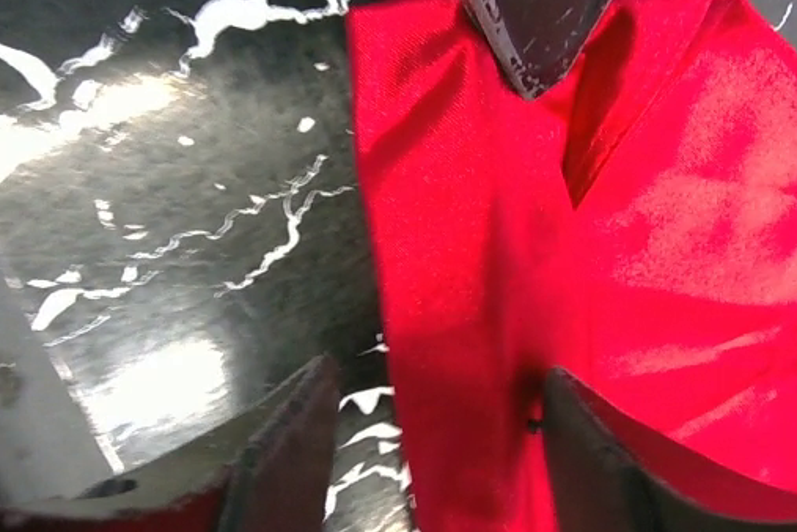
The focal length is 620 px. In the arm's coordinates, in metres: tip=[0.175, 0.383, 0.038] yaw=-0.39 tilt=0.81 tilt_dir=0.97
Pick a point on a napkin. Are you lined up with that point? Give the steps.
Napkin: at (717, 230)
Where the gripper would land if it went straight down: (420, 366)
Gap right in the picture ≈ 0.092 m
Gap up in the picture ≈ 0.036 m
Picture right, in the arm's axes = (cos(yaw), sin(yaw)) = (cos(-0.39), sin(-0.39)) = (0.925, -0.380)
Picture up, in the arm's axes = (-sin(yaw), cos(yaw)) = (0.380, 0.925)
Move = gap right × picture right + gap up × picture up = 0.092 × (0.925, -0.380) + 0.036 × (0.380, 0.925) = (0.099, -0.002) m
New position = tip + move = (0.175, 0.383) + (0.099, -0.002) = (0.274, 0.381) m
Distance to move = √(0.099² + (-0.002)²) = 0.099 m
Lined up (within 0.02 m)? 0.099 ≥ 0.02, so no
